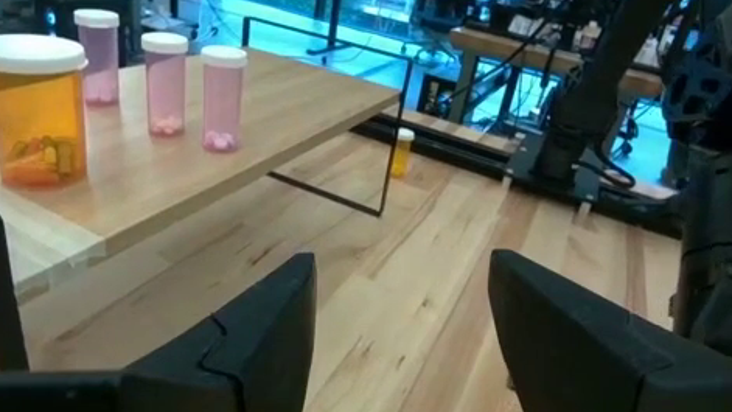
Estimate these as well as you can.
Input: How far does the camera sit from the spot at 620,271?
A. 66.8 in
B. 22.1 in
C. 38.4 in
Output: B
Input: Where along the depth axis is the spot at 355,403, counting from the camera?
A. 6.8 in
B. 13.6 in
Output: B
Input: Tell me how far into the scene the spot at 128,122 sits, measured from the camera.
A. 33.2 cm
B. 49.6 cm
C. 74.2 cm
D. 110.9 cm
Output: A
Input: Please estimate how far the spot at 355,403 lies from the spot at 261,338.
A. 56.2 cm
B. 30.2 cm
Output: B
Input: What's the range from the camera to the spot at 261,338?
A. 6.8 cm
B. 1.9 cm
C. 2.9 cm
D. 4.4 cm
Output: A
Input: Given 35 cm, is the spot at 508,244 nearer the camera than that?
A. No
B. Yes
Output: A
